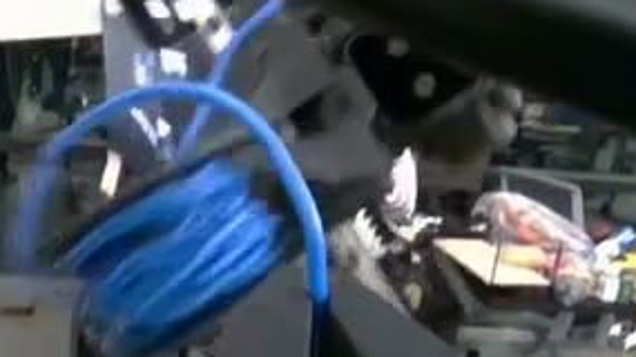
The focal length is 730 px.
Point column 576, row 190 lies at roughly 3.05 metres from the camera.
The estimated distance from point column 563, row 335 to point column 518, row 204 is 1.13 metres.
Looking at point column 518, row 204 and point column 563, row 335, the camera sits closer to point column 518, row 204.
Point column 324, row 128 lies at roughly 0.25 metres from the camera.
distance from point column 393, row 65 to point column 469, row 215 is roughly 2.50 metres
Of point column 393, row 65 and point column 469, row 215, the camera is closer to point column 393, row 65.
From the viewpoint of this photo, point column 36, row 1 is 3.12 metres away.
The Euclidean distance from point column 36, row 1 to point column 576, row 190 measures 2.46 metres.
